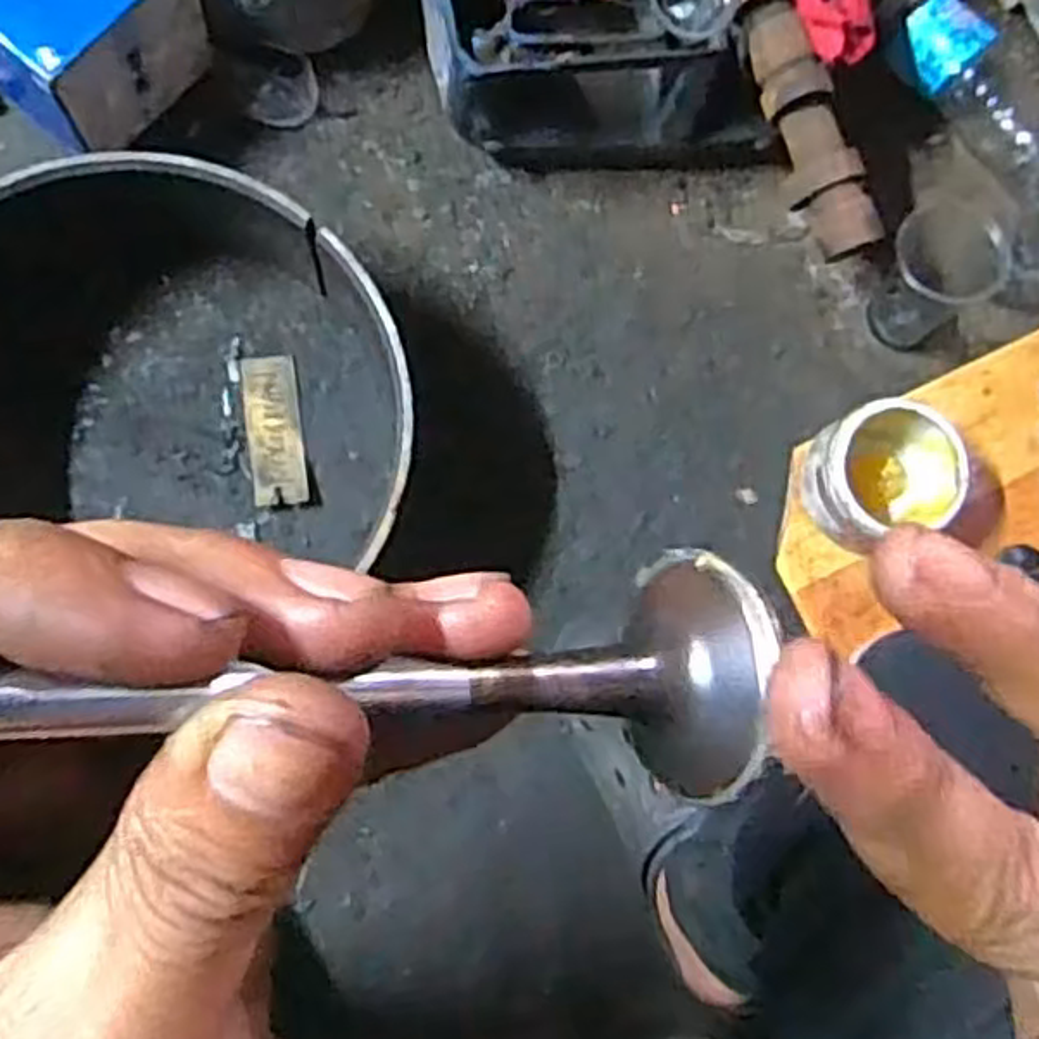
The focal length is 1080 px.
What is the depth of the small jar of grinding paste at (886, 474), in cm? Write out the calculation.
Opposite edges: (801, 474), (971, 474)
Real size: about 10.2 cm
Size in the image = 971 - 801 = 170 px
Depth = focal length * real size / size in the image = 1080 * 10.2 / 170 = 64.8 cm
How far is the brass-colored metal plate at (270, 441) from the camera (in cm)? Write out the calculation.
Opposite edges: (265, 357), (282, 507)
Real size: about 10.6 cm
Size in the image = sqrt((282 - 265)^2 + (507 - 357)^2) = 151 px
Depth = focal length * real size / size in the image = 1080 * 10.6 / 151 = 75.8 cm
